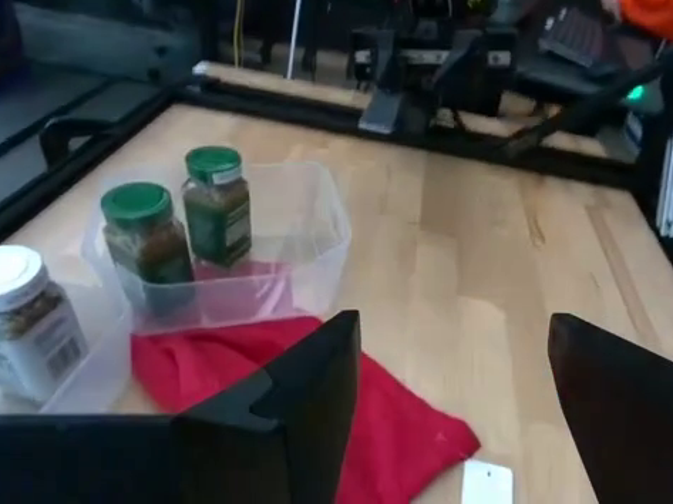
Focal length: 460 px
Hit the green-capped jar near [215, 190] sideways toward the nearest side edge of the frame. Which way is that, left or right?
=> left
With the gripper at the image centre, which of its sides is less likely to bump the green cap near [135, 204], right or left?
=> right
After turning the printed photo 180 degrees, which side of the green-capped jar near [215, 190] is the white tag near [487, 477] on, left or right?
=> left
Turn this photo 90° to the right: does the white tag near [487, 477] end up above or below the green cap near [135, 204]?
=> below
